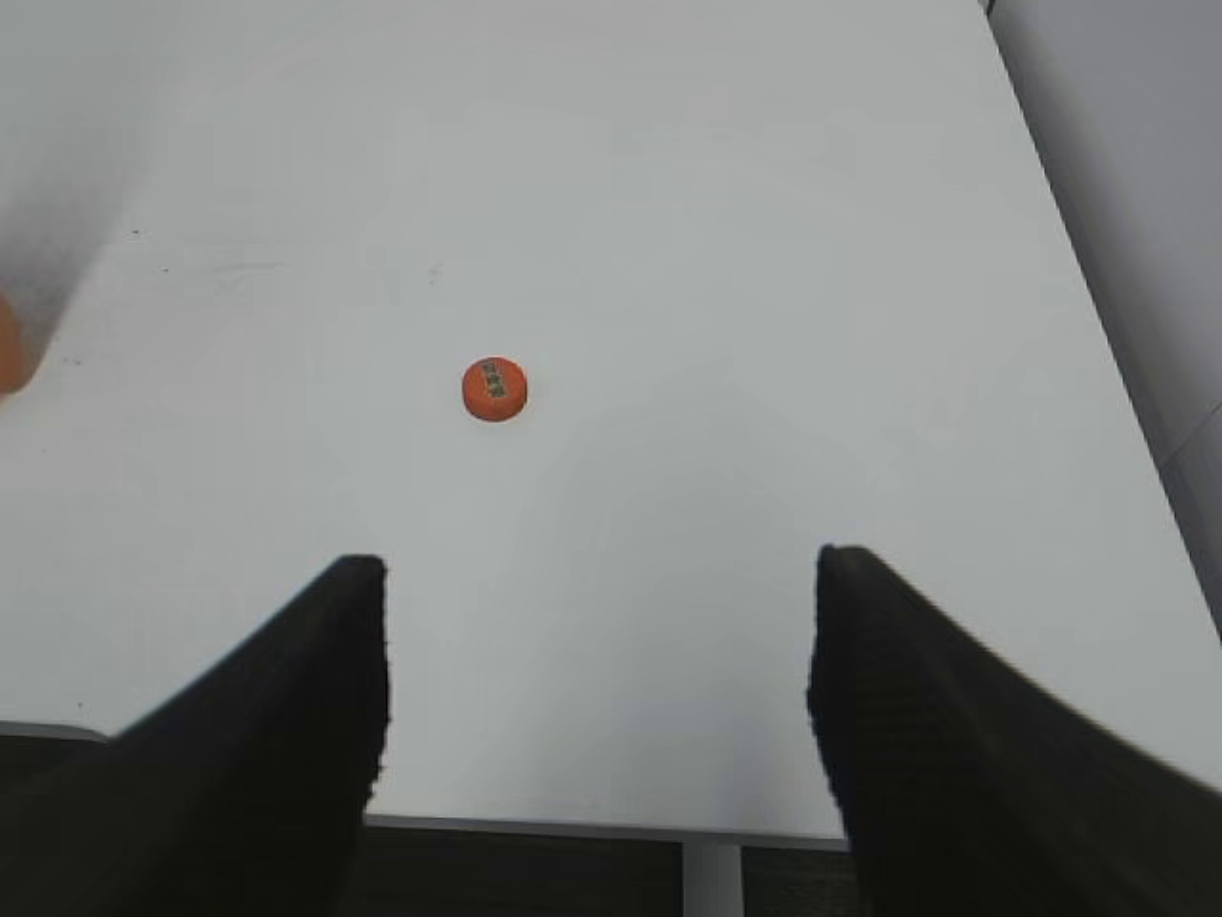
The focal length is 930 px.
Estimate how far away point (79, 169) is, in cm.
51.6
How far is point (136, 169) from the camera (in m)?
0.517
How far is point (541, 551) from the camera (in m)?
0.386
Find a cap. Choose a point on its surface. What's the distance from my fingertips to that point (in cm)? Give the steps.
Where the fingertips would meet: pixel (606, 620), depth: about 12.1 cm
Cap: pixel (495, 388), depth: about 41.9 cm
Ahead = object depth - fingertip depth = 41.9 - 12.1 = 29.8 cm
Right of the fingertips: about -5.3 cm
Down from the fingertips: about -4.1 cm
Straight-line distance = sqrt(ahead^2 + right^2 + down^2) = sqrt(29.8^2 + (-5.3)^2 + (-4.1)^2) = 30.5 cm
